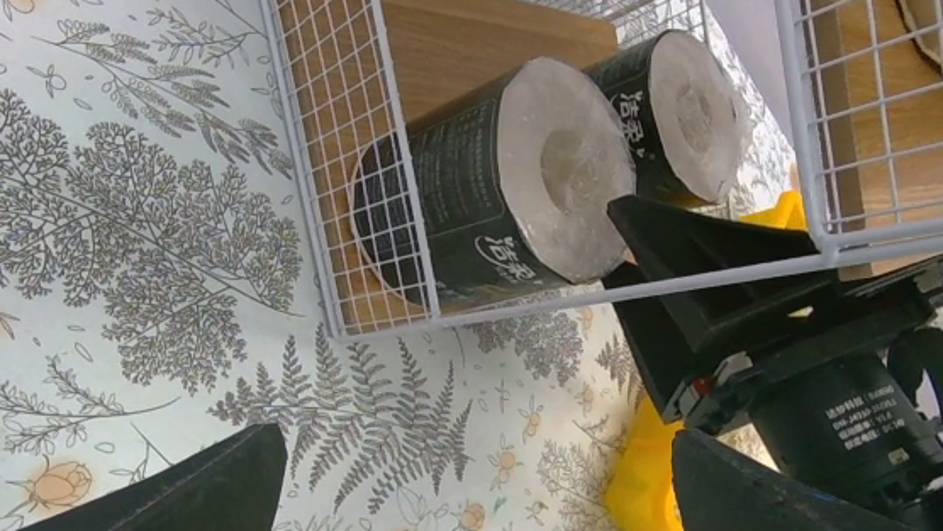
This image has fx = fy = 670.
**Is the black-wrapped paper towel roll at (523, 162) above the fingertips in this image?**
yep

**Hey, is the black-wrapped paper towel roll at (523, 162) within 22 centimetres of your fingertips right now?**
yep

